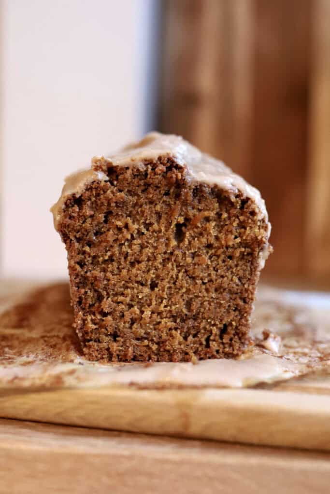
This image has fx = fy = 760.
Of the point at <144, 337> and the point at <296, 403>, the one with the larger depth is the point at <144, 337>.
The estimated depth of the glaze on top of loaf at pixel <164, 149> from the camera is 370 millimeters.
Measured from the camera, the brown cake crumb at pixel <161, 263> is 382 millimeters away.
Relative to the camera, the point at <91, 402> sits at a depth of 340 millimeters.
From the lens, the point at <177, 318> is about 388 millimeters away.
